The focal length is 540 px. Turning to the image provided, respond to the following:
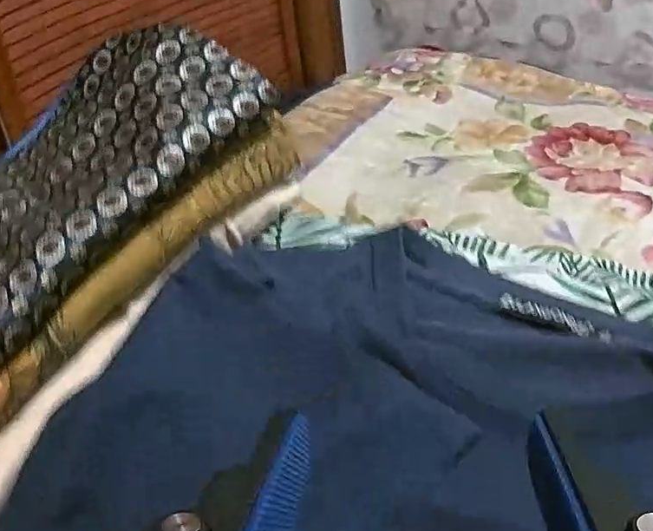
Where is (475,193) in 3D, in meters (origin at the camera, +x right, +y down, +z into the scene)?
(0.239, -0.117, 0.850)

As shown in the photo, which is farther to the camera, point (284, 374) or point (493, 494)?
point (284, 374)

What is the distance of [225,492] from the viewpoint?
85 millimetres

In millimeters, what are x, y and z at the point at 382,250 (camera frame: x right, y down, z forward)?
(37, -10, 355)

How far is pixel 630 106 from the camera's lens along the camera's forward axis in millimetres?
1037

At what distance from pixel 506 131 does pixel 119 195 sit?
0.85 m

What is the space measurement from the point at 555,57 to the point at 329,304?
180.4 centimetres

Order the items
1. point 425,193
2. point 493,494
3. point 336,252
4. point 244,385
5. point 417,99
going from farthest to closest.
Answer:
point 417,99 > point 425,193 > point 336,252 > point 244,385 > point 493,494

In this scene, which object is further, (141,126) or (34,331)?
(141,126)

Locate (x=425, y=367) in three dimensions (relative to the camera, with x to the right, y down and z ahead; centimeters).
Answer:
(5.1, 5.3, 27.8)

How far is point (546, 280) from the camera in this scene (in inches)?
12.33

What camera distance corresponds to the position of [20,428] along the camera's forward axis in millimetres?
300

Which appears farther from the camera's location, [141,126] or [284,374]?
[141,126]

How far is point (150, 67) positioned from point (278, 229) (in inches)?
6.84

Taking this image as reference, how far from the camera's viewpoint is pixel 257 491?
0.09 meters

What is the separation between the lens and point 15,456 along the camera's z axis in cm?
28.4

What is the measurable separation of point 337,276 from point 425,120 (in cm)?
80.8

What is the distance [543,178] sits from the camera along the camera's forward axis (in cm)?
86.2

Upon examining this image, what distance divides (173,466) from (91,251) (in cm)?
14.9

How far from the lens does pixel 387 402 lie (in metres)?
0.27

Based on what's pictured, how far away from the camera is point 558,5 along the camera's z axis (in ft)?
5.28

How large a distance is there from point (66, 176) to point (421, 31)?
1.97m

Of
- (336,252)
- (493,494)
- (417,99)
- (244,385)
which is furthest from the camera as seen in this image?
(417,99)
